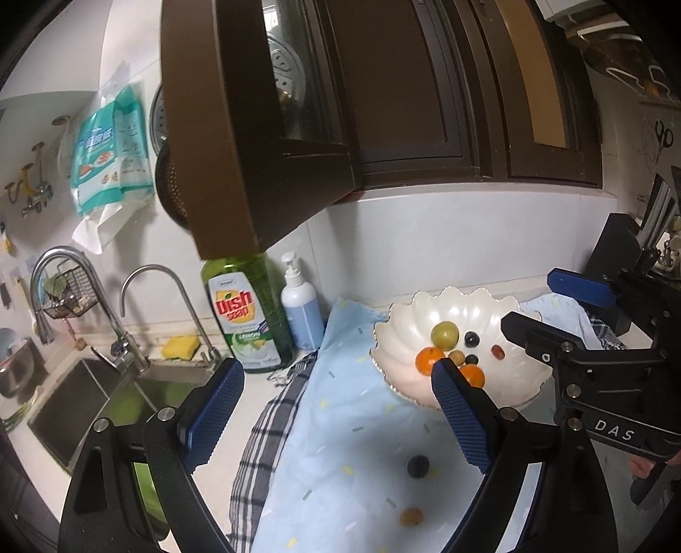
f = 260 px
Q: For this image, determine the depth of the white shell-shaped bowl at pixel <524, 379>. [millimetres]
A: ~283 millimetres
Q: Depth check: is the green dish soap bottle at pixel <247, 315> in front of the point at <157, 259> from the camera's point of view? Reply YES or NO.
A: YES
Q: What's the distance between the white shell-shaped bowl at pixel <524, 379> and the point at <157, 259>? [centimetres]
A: ~71.0 centimetres
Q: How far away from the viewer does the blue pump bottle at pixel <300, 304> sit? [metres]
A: ~0.417 metres
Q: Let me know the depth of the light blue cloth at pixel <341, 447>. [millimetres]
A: ~286 millimetres
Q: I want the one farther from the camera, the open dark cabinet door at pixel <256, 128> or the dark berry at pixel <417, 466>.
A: The dark berry
